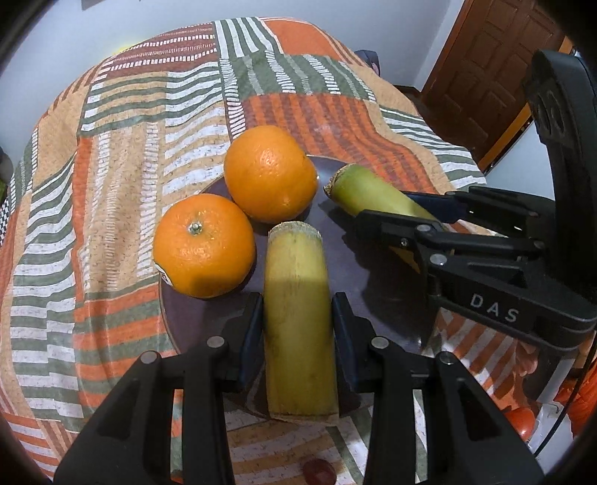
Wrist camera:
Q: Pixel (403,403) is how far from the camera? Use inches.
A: 2 inches
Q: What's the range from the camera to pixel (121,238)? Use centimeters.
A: 15 centimeters
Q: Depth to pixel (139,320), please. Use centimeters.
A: 13 centimeters
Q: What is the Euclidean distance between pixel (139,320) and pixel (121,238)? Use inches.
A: 3 inches
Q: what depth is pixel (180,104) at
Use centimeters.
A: 22 centimeters
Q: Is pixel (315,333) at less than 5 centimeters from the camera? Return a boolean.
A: false
